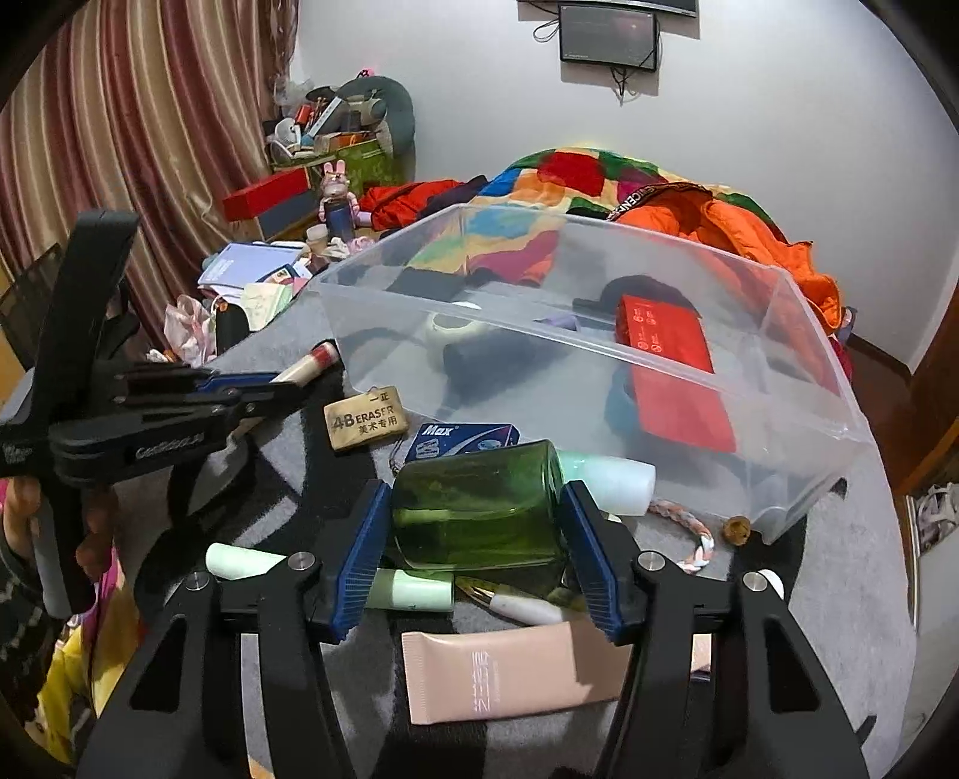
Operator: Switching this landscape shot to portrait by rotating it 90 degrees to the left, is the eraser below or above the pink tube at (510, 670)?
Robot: Below.
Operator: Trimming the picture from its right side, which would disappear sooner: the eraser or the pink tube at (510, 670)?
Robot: The pink tube.
